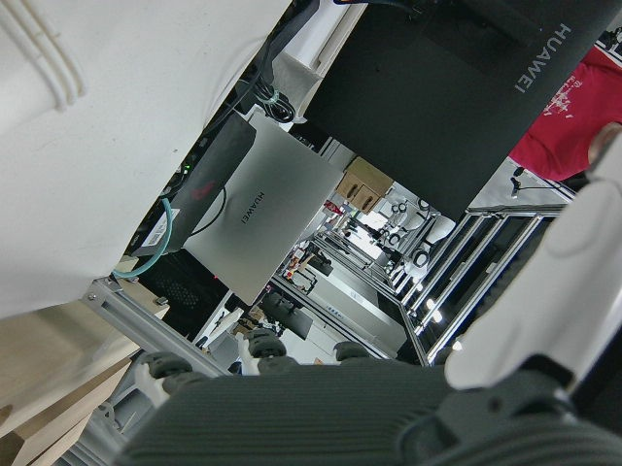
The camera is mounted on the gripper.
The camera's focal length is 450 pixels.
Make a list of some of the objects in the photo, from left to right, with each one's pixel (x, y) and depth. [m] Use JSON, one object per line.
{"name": "wooden board", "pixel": [18, 448], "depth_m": 0.590}
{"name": "wooden board", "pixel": [49, 353], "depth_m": 0.517}
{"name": "aluminum frame", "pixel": [105, 296], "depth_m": 0.528}
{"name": "teal cable", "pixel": [165, 202], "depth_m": 0.624}
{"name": "black cable", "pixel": [275, 104], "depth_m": 0.689}
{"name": "silver laptop", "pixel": [280, 185], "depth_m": 0.848}
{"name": "black monitor", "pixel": [435, 102], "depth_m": 0.701}

